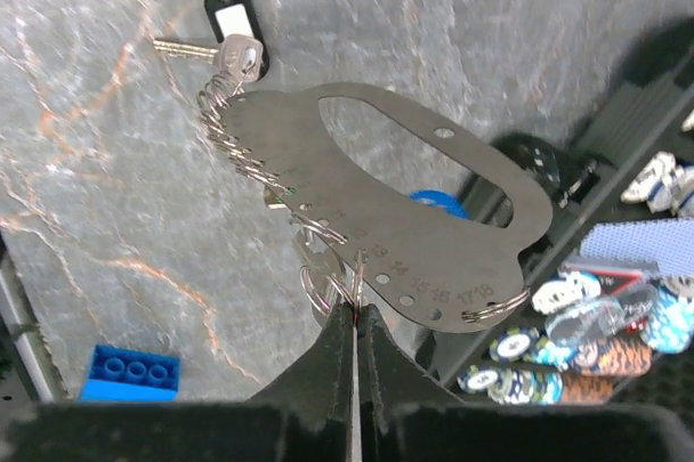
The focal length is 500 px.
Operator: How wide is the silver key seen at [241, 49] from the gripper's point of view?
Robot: 2 cm, roughly.
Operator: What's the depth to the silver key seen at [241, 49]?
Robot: Depth: 24 cm.
